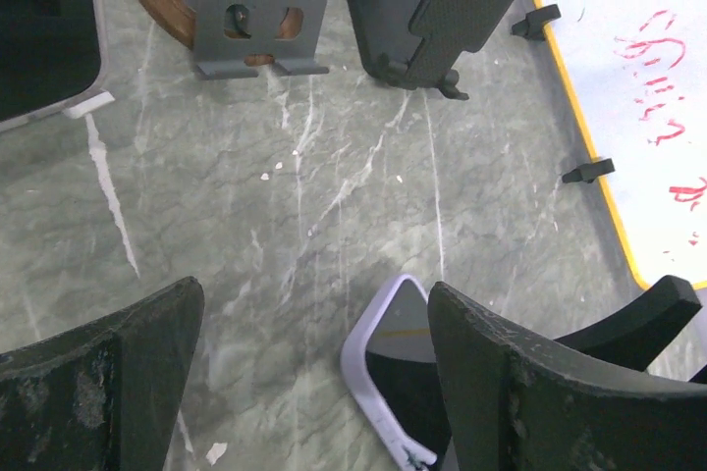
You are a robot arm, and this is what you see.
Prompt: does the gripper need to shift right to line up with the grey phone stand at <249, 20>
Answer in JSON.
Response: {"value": false}

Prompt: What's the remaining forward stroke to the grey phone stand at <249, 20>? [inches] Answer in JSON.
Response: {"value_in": 4.6}

